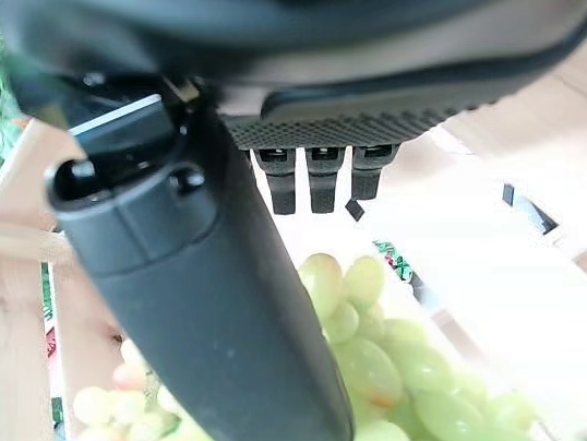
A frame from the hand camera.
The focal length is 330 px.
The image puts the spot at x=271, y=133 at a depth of 7 centimeters.
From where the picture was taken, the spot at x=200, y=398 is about 6 centimeters away.
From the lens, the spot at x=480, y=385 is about 15 centimeters away.
